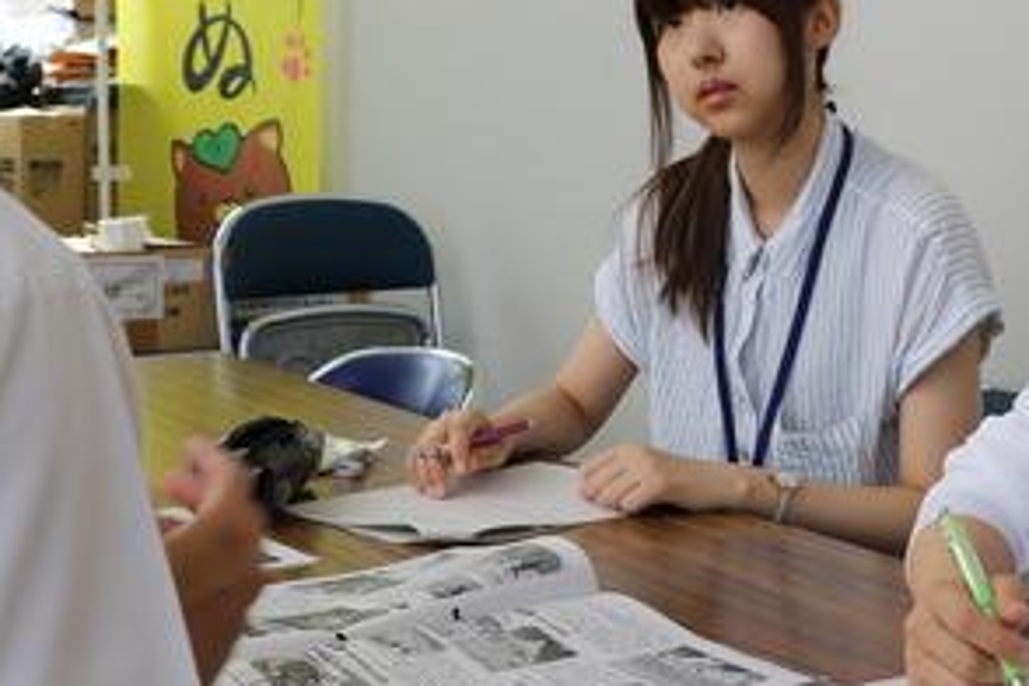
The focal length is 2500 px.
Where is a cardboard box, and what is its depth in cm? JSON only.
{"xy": [159, 292], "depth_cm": 417.5}
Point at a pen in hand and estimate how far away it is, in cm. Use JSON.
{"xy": [978, 589], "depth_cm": 147.3}
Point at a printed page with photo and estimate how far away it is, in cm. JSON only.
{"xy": [474, 673], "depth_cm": 148.3}
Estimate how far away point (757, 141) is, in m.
2.224
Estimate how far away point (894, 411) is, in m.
2.204
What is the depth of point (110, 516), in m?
0.932
